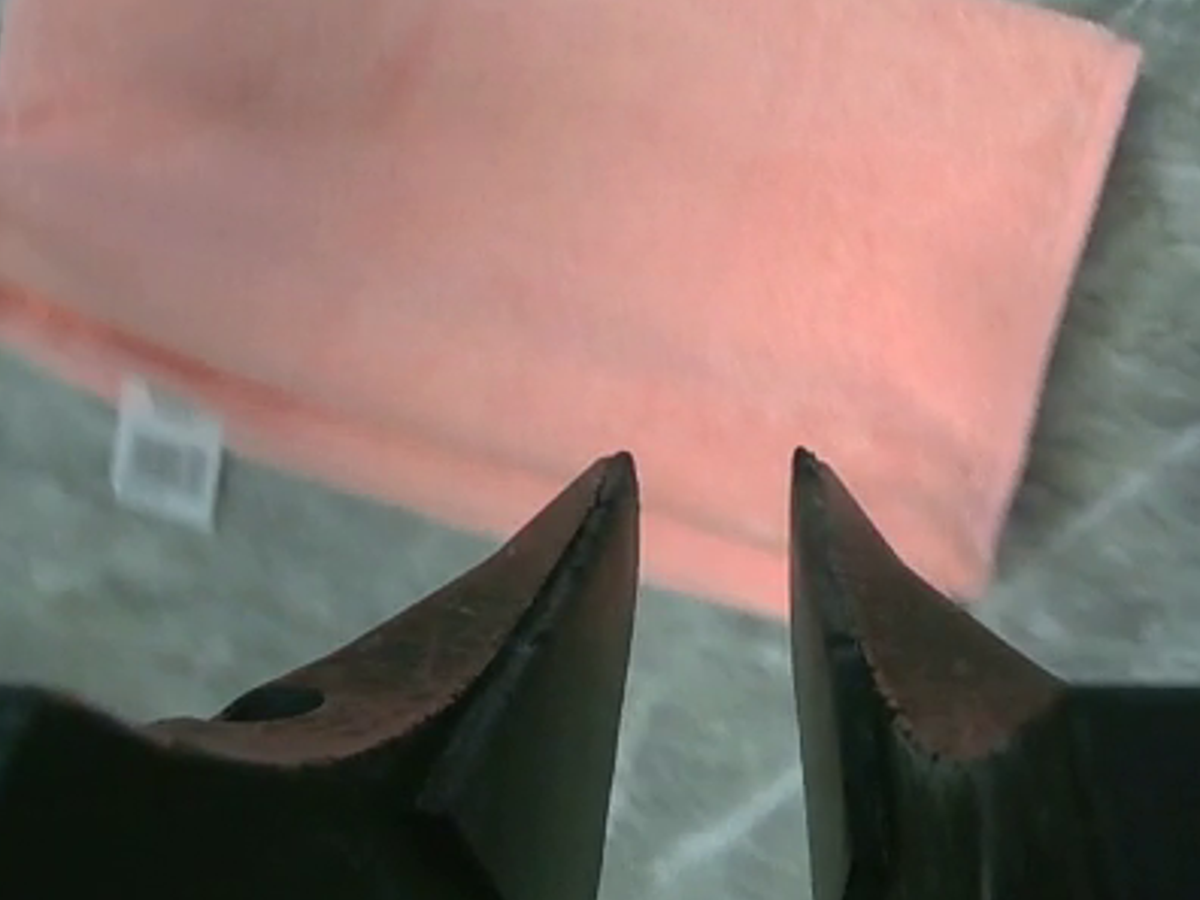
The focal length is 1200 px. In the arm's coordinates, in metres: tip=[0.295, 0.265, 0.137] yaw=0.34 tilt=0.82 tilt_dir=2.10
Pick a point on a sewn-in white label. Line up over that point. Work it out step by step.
Sewn-in white label: pixel (165, 471)
Going straight down, the gripper lands at: (841, 384)
Offset right in the picture ≈ -0.176 m
Offset up in the picture ≈ -0.026 m
Picture right, in the arm's axes = (cos(yaw), sin(yaw)) = (cos(0.34), sin(0.34)) = (0.943, 0.333)
Picture up, in the arm's axes = (-sin(yaw), cos(yaw)) = (-0.333, 0.943)
Move = offset right × picture right + offset up × picture up = -0.176 × (0.943, 0.333) + (-0.026) × (-0.333, 0.943) = (-0.157, -0.083) m
New position = tip + move = (0.295, 0.265) + (-0.157, -0.083) = (0.138, 0.182) m
Distance to move = √((-0.157)² + (-0.083)²) = 0.178 m
Lined up to begin with (within 0.02 m)? 0.178 ≥ 0.02, so no
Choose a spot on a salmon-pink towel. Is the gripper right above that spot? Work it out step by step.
Salmon-pink towel: pixel (480, 189)
Going straight down, the gripper lands at: (841, 384)
Offset right in the picture ≈ -0.085 m
Offset up in the picture ≈ 0.045 m
Picture right, in the arm's axes = (cos(yaw), sin(yaw)) = (cos(0.34), sin(0.34)) = (0.943, 0.333)
Picture up, in the arm's axes = (-sin(yaw), cos(yaw)) = (-0.333, 0.943)
Move = offset right × picture right + offset up × picture up = -0.085 × (0.943, 0.333) + 0.045 × (-0.333, 0.943) = (-0.095, 0.014) m
New position = tip + move = (0.295, 0.265) + (-0.095, 0.014) = (0.200, 0.279) m
Distance to move = √((-0.095)² + 0.014²) = 0.096 m
Lined up (within 0.02 m)? 0.096 ≥ 0.02, so no
